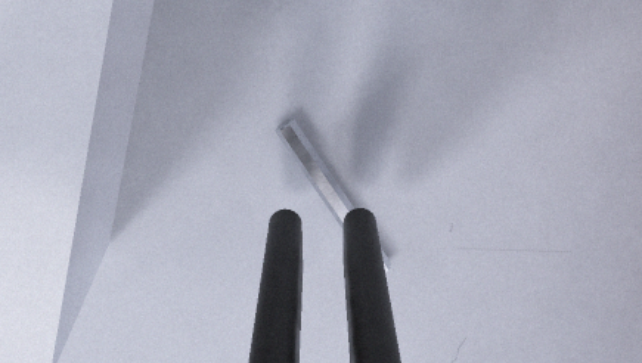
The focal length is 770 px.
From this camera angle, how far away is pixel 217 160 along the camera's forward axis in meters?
0.154

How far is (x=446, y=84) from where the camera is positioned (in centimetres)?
15.2

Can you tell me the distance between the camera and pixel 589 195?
16.3cm

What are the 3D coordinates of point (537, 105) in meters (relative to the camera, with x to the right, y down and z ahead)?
(0.044, -0.015, 0.155)

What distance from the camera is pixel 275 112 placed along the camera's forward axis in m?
0.152

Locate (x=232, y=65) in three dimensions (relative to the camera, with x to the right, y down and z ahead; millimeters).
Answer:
(-17, -22, 148)

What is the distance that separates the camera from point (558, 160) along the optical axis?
160 mm

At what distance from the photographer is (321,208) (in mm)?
159

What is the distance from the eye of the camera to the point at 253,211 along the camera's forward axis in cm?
15.9

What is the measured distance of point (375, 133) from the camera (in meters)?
0.155

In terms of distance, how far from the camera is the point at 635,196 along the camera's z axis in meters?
0.164
